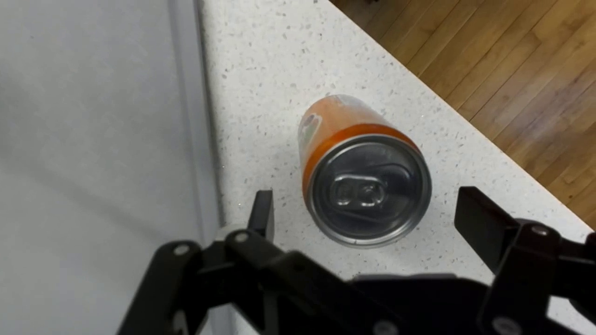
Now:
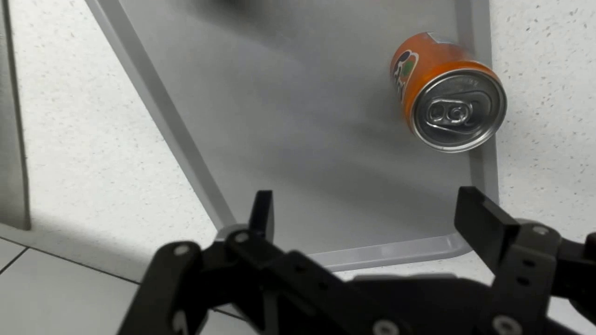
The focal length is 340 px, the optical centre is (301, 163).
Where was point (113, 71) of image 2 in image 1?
out of view
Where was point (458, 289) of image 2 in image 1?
on the gripper
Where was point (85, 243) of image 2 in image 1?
out of view
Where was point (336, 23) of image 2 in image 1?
[51, 139]
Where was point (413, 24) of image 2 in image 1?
[143, 162]
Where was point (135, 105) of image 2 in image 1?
out of view
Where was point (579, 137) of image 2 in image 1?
hidden
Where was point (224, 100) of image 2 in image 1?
out of view
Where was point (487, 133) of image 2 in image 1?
moved
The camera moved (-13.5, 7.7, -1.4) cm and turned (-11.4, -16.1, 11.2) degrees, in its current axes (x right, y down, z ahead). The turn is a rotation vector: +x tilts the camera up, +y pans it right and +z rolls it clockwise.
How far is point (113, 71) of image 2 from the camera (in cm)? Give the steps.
In image 1: out of view, so can't triangulate
Estimated depth ≈ 33.4 cm
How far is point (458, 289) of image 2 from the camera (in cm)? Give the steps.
In image 1: it moves with the camera, so can't triangulate
Estimated depth ≈ 9.0 cm
